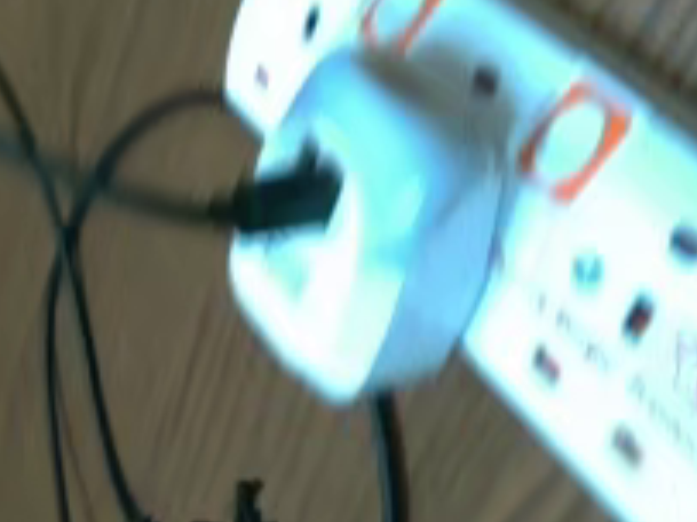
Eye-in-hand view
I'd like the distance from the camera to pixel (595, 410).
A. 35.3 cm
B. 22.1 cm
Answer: B. 22.1 cm
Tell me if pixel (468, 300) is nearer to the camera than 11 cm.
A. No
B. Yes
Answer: A. No
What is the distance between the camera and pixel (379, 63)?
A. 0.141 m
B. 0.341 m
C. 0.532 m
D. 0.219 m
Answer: D. 0.219 m
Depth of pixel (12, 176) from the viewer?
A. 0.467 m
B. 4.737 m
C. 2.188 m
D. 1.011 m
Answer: A. 0.467 m
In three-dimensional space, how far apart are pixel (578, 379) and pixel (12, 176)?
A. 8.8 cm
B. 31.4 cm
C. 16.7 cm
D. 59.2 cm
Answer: B. 31.4 cm
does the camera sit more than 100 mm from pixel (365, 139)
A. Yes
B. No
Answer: A. Yes
